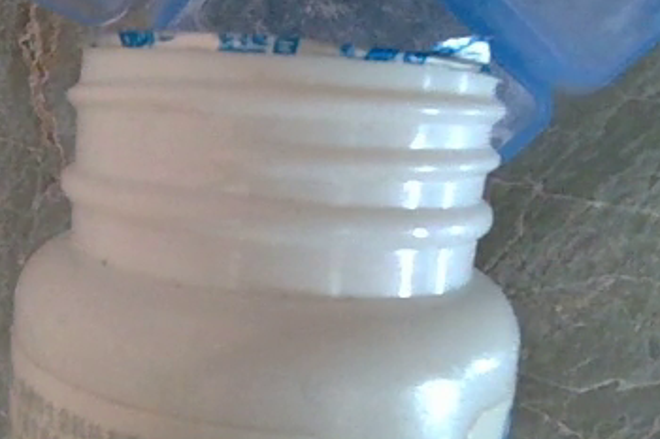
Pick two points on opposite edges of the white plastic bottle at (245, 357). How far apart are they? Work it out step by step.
Actual size ≈ 4.3 cm
Opposite edges: (11, 349), (518, 368)
Apparent size = √((518 - 11)² + (368 - 349)²) = 507 px
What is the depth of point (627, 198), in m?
0.10
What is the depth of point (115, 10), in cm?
10.3
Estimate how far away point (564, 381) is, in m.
0.12
